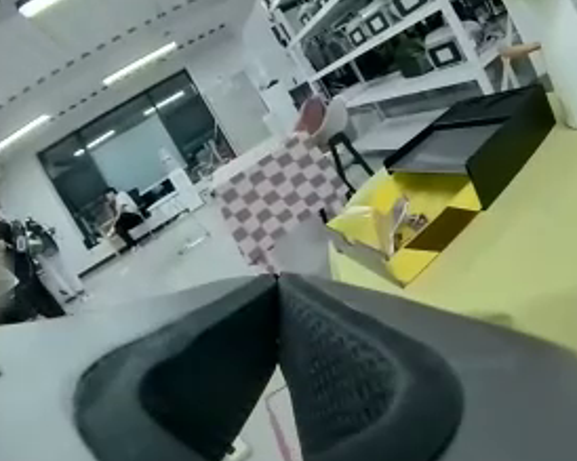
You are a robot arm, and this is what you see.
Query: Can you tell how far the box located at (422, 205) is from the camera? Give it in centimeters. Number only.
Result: 55.3
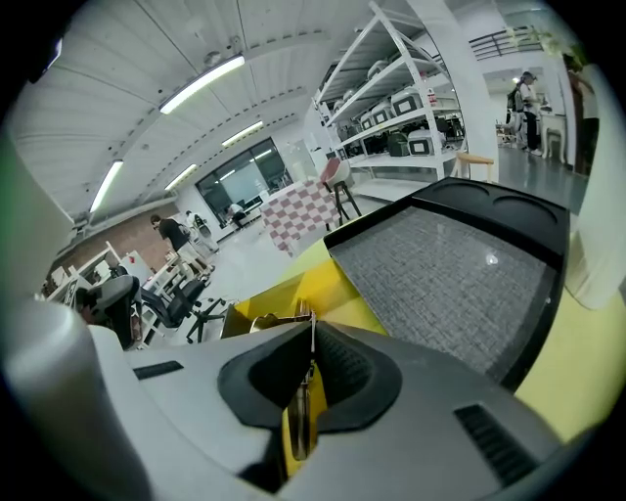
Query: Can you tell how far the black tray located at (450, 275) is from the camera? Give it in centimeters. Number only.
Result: 9.6
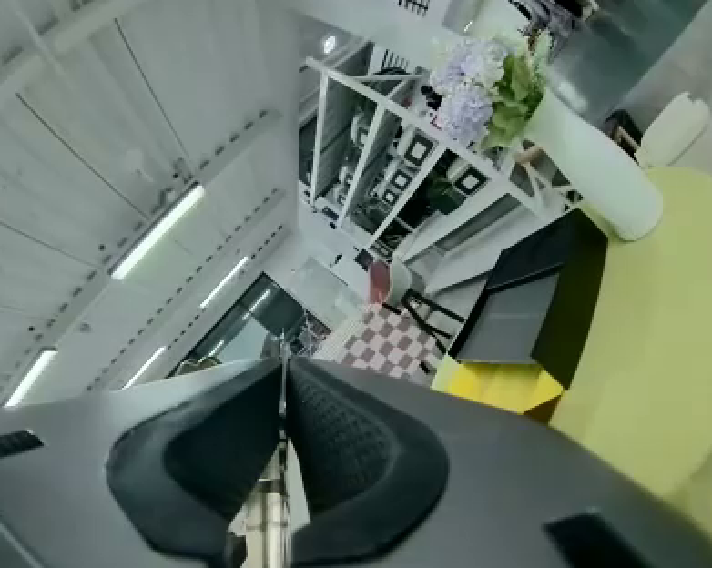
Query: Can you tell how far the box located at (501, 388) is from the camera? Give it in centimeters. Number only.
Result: 45.6
